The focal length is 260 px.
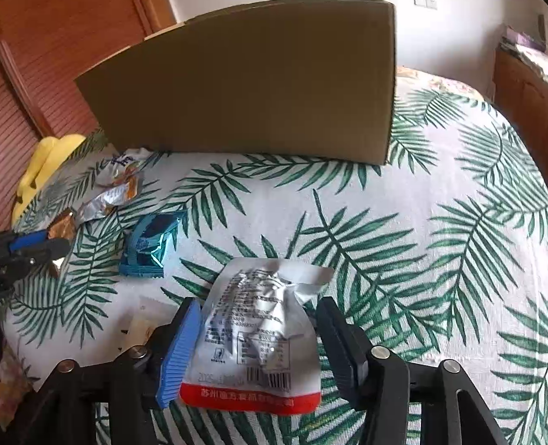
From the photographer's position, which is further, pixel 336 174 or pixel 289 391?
pixel 336 174

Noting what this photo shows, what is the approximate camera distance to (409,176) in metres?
0.172

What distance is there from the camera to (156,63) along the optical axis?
0.511ft

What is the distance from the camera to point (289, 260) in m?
0.139

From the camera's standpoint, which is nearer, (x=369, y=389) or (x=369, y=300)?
(x=369, y=389)

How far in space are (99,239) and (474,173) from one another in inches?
12.78

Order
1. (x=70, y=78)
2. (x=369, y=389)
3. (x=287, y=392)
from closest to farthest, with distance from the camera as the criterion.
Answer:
(x=369, y=389) < (x=287, y=392) < (x=70, y=78)

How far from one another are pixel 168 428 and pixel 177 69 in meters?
0.232

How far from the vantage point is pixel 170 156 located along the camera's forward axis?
0.791 ft

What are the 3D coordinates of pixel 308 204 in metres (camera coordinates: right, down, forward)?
(0.023, -0.012, 0.169)

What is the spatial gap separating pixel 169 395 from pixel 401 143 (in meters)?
0.234

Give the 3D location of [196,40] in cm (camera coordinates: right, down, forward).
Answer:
(-5.0, -12.5, 13.5)

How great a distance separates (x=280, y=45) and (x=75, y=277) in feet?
0.754

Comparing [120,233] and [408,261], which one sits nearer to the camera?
[408,261]

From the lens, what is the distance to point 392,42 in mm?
106

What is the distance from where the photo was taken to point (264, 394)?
9.2cm

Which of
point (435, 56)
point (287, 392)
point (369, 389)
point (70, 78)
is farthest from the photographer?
point (435, 56)

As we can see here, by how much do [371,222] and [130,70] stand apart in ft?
0.732

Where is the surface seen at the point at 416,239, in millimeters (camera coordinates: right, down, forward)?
(87, 9, 138)

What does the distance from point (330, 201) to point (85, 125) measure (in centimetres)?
98.8

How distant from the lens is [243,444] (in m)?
0.084

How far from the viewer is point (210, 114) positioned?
0.625ft

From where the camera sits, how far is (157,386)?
0.195 feet
